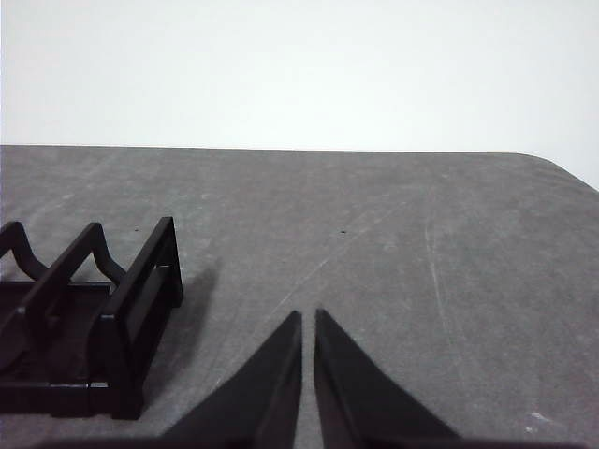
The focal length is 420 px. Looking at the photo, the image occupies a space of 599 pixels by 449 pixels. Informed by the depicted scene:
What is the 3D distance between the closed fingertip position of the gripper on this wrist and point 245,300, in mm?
244

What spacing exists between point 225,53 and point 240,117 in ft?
0.32

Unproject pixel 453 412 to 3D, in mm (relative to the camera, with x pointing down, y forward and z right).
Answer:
(119, 266, 92)

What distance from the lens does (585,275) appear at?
1.341 feet

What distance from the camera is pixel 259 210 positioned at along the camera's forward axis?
51.6cm

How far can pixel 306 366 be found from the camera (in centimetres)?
29.6

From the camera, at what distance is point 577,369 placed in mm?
301

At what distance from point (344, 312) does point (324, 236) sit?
0.13 metres

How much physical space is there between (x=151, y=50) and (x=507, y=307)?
1.973 ft

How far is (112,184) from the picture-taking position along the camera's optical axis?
57.0 centimetres

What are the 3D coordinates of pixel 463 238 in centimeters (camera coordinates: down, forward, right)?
(1.7, 46.5, 17.2)

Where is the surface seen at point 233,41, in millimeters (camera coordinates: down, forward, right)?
(-276, 642, -111)

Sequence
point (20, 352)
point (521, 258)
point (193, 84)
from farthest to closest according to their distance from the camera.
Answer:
point (193, 84) → point (521, 258) → point (20, 352)

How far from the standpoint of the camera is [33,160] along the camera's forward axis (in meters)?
0.64

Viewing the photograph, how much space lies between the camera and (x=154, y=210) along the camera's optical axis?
507mm

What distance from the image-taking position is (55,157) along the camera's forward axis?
65.3 centimetres

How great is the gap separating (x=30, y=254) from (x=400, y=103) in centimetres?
55.6

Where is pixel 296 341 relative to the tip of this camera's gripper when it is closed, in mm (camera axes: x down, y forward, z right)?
(-1, -22, -4)

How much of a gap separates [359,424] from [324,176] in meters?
0.56

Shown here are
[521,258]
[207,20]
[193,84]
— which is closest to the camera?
[521,258]

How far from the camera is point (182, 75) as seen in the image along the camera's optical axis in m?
0.66

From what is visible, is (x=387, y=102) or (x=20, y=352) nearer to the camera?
(x=20, y=352)

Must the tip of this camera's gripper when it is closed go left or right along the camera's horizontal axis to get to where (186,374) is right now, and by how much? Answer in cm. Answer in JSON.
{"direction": "left", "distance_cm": 8.2}

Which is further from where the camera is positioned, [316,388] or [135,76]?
[135,76]

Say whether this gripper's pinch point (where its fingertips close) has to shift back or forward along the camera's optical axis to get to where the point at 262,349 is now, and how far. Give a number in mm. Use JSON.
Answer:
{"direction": "back", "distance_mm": 27}

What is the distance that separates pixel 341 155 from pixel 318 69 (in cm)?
14.2
